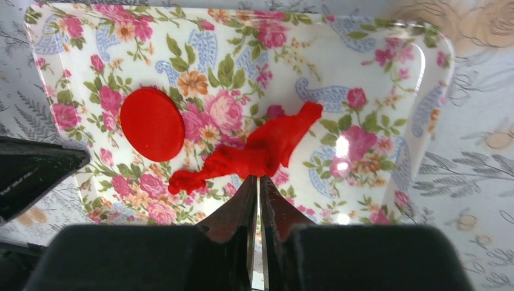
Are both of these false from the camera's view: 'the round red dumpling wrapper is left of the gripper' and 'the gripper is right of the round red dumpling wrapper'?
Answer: No.
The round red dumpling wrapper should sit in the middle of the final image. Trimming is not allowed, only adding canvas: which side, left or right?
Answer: Left.
